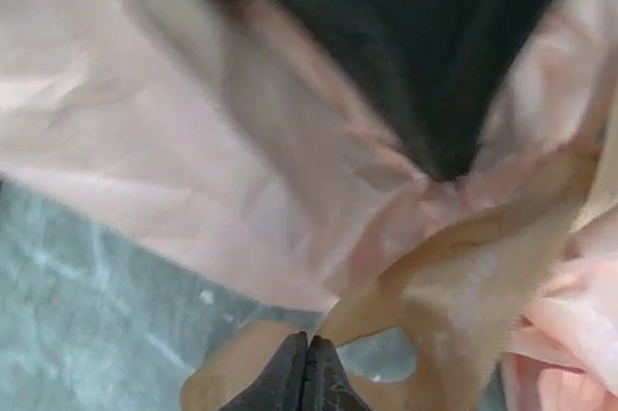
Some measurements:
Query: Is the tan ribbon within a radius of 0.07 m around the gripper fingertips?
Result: yes
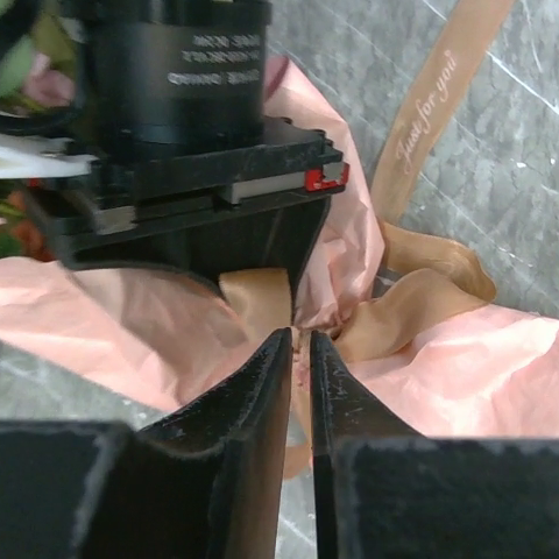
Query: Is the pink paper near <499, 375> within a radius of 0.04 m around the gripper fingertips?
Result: no
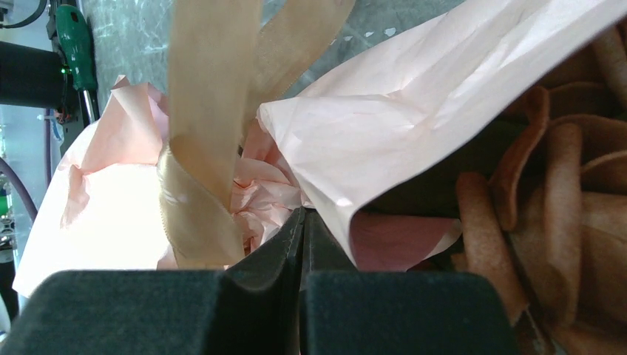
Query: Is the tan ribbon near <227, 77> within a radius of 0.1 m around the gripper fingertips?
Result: yes
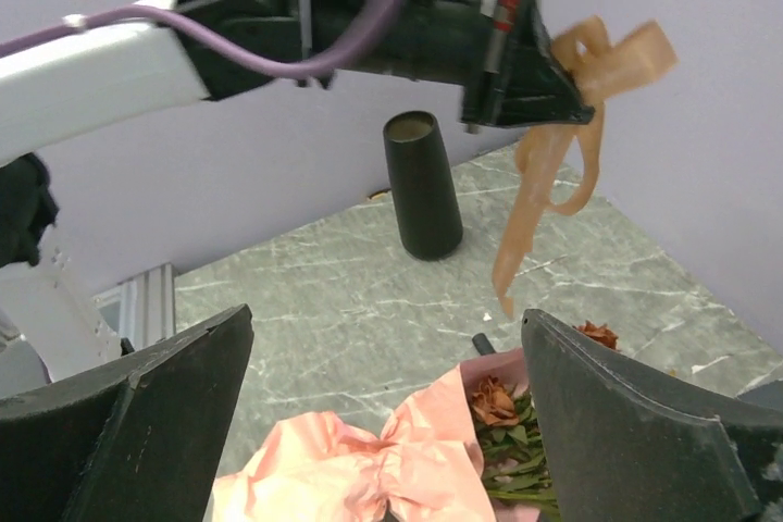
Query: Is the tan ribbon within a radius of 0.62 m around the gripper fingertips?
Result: yes
